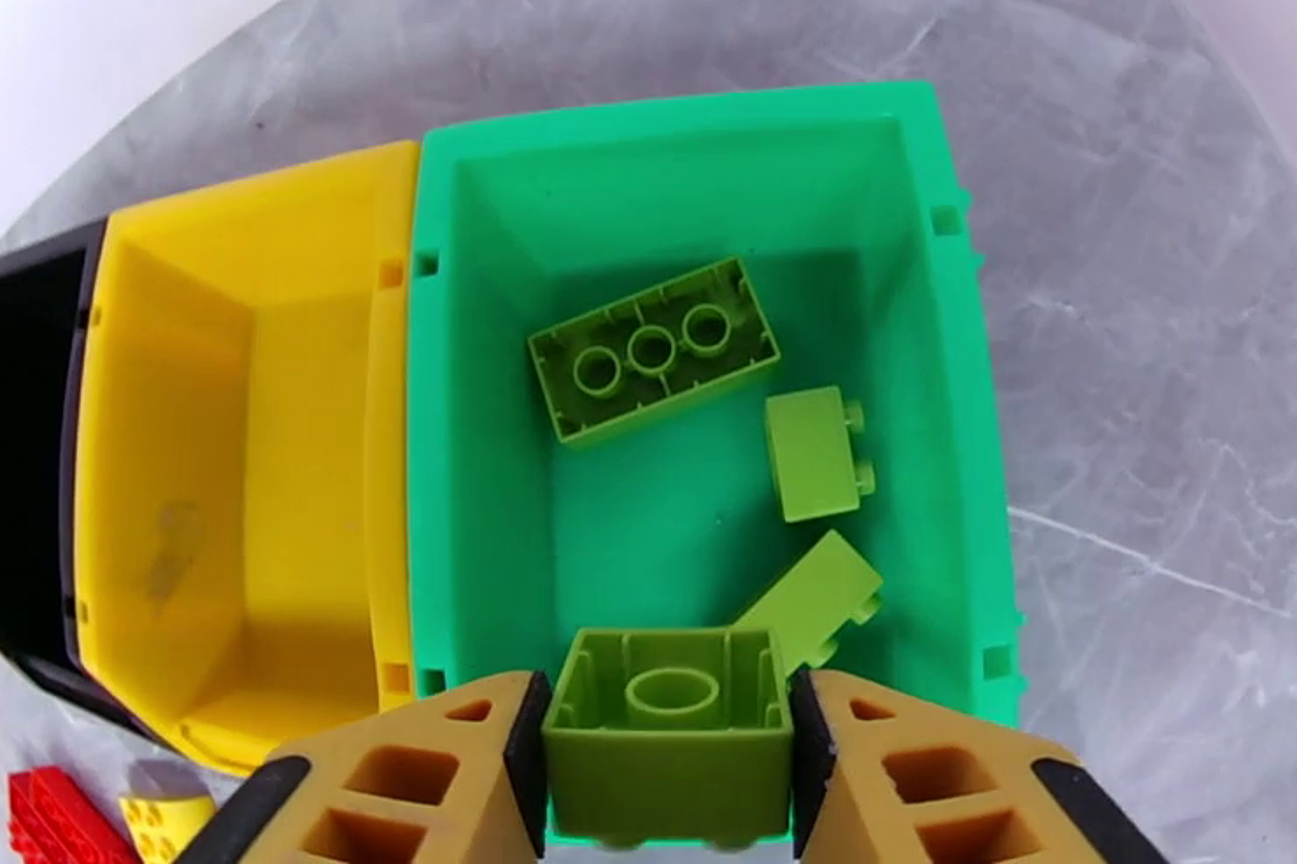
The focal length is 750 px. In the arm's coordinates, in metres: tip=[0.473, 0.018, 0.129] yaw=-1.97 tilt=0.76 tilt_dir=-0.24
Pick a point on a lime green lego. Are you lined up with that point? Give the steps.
Lime green lego: at (623, 777)
Going straight down, the gripper lands at: (679, 703)
Gap right in the picture ~ -0.006 m
Gap up in the picture ~ -0.007 m
Picture right, in the arm's axes = (cos(yaw), sin(yaw)) = (cos(-1.97), sin(-1.97)) = (-0.389, -0.921)
Picture up, in the arm's axes = (-sin(yaw), cos(yaw)) = (0.921, -0.389)
Move = gap right * picture right + gap up * picture up = -0.006 * (-0.389, -0.921) + (-0.007) * (0.921, -0.389) = (-0.004, 0.008) m
Goal = tip + move = (0.473, 0.018) + (-0.004, 0.008) = (0.469, 0.026) m
Distance to move = sqrt((-0.004)**2 + 0.008**2) = 0.009 m
Lined up (within 0.02 m)? 0.009 < 0.02, so yes
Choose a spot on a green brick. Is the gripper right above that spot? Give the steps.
Green brick: at (831, 584)
Going straight down, the gripper lands at: (679, 703)
Gap right in the picture ~ 0.026 m
Gap up in the picture ~ 0.011 m
Picture right, in the arm's axes = (cos(yaw), sin(yaw)) = (cos(-1.97), sin(-1.97)) = (-0.389, -0.921)
Picture up, in the arm's axes = (-sin(yaw), cos(yaw)) = (0.921, -0.389)
Move = gap right * picture right + gap up * picture up = 0.026 * (-0.389, -0.921) + 0.011 * (0.921, -0.389) = (0.000, -0.028) m
Goal = tip + move = (0.473, 0.018) + (0.000, -0.028) = (0.473, -0.010) m
Distance to move = sqrt(0.000**2 + (-0.028)**2) = 0.028 m
Lined up (within 0.02 m)? 0.028 >= 0.02, so no
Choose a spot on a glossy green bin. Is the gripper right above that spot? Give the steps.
Glossy green bin: at (549, 214)
Going straight down, the gripper lands at: (679, 703)
Gap right in the picture ~ -0.042 m
Gap up in the picture ~ 0.104 m
Picture right, in the arm's axes = (cos(yaw), sin(yaw)) = (cos(-1.97), sin(-1.97)) = (-0.389, -0.921)
Picture up, in the arm's axes = (-sin(yaw), cos(yaw)) = (0.921, -0.389)
Move = gap right * picture right + gap up * picture up = -0.042 * (-0.389, -0.921) + 0.104 * (0.921, -0.389) = (0.112, -0.002) m
Goal = tip + move = (0.473, 0.018) + (0.112, -0.002) = (0.585, 0.016) m
Distance to move = sqrt(0.112**2 + (-0.002)**2) = 0.112 m
Lined up (within 0.02 m)? 0.112 >= 0.02, so no
